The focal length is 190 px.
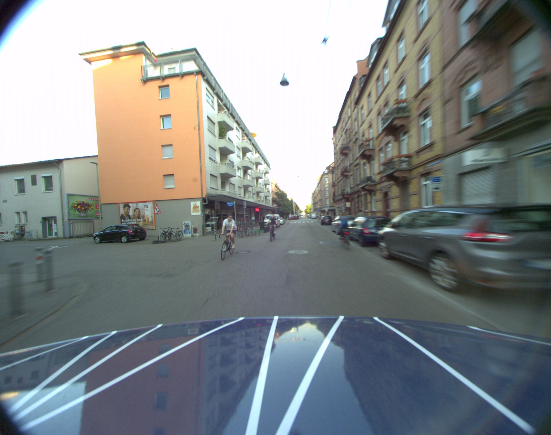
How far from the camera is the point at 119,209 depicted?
18.7 meters

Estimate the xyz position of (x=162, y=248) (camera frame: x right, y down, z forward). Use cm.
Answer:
(-718, 180, 1220)

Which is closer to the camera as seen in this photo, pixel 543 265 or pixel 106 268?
pixel 543 265

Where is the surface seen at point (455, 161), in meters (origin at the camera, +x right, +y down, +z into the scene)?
(8.44, -2.75, 9.16)

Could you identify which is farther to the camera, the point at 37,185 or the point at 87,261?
the point at 37,185

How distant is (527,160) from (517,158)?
1.06ft

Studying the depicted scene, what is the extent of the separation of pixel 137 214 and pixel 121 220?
6.01ft

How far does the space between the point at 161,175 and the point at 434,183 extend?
2087cm

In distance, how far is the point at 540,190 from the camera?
6165mm

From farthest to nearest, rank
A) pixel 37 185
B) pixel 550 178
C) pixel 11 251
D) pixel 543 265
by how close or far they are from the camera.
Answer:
pixel 37 185 > pixel 11 251 > pixel 550 178 > pixel 543 265

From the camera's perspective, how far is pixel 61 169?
21.0 meters

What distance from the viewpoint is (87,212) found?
22891 mm

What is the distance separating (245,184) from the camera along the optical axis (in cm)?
2829

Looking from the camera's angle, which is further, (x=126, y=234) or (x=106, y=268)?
(x=126, y=234)

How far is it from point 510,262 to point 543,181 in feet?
20.9

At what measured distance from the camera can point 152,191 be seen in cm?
1810

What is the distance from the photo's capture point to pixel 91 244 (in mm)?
15661

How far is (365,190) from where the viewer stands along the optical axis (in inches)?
838

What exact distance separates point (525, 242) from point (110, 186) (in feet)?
84.4

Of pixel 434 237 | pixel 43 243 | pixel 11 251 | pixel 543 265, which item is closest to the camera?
pixel 543 265

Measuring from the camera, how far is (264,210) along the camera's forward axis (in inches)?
1749

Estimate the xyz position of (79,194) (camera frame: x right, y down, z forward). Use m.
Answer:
(-22.58, -2.88, 22.22)

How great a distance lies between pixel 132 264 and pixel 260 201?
95.1 ft
